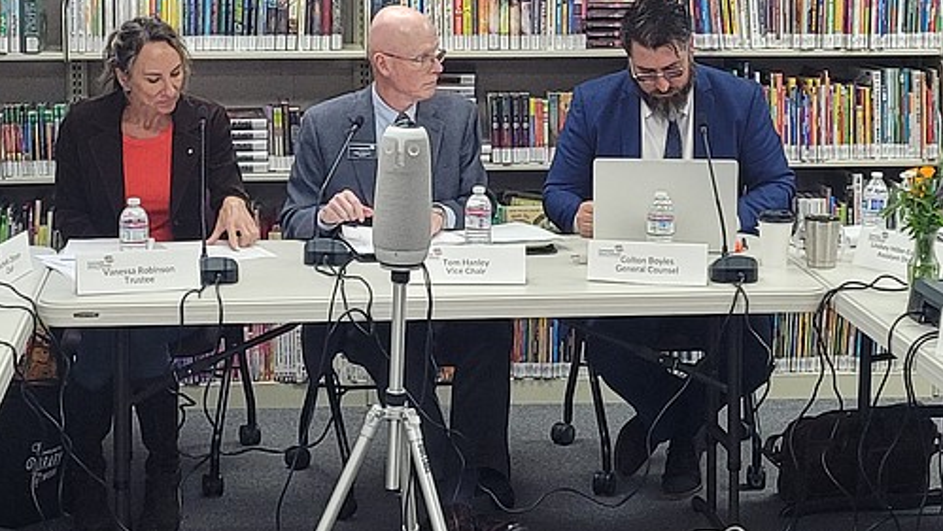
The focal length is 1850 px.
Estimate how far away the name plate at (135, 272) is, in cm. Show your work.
Opposite edges: (74, 269), (198, 269)
True size across the view ≈ 29.7 cm
Size in pixels = 198 - 74 = 124 px
Depth = focal length × true size / size in pixels = 1850 × 29.7 / 124 = 443.1 cm
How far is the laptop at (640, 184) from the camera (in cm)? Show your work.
Opposite edges: (592, 204), (737, 204)
True size across the view ≈ 36.4 cm
Size in pixels = 737 - 592 = 145 px
Depth = focal length × true size / size in pixels = 1850 × 36.4 / 145 = 464.4 cm
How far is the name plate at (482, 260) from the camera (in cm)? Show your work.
Opposite edges: (425, 261), (526, 266)
True size across the view ≈ 25.1 cm
Size in pixels = √((526 - 425)² + (266 - 261)²) = 101 px
Depth = focal length × true size / size in pixels = 1850 × 25.1 / 101 = 459.8 cm
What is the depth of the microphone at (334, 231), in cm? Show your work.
Opposite edges: (374, 137), (327, 264)
True size across the view ≈ 32.8 cm
Size in pixels = √((374 - 327)² + (264 - 137)²) = 135 px
Depth = focal length × true size / size in pixels = 1850 × 32.8 / 135 = 449.5 cm
